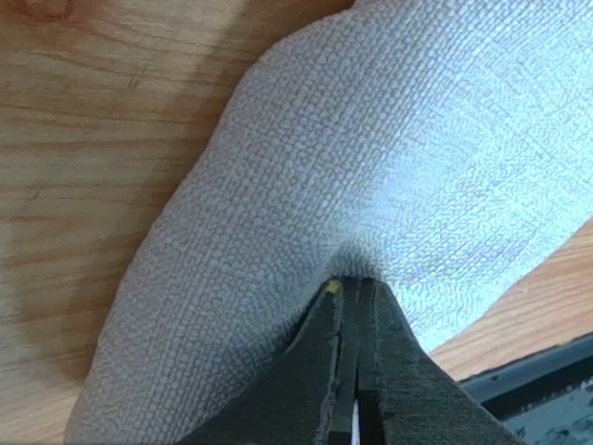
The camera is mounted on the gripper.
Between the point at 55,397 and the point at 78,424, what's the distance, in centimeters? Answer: It comes to 0.8cm.
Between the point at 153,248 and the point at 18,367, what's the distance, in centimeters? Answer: It comes to 2.9cm.
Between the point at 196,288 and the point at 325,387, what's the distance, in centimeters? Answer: It comes to 3.4cm.
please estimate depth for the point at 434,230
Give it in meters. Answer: 0.139m from the camera.
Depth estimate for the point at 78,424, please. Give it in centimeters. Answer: It's 13.3cm away.
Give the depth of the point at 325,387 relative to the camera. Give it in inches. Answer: The point at 325,387 sits about 3.6in away.
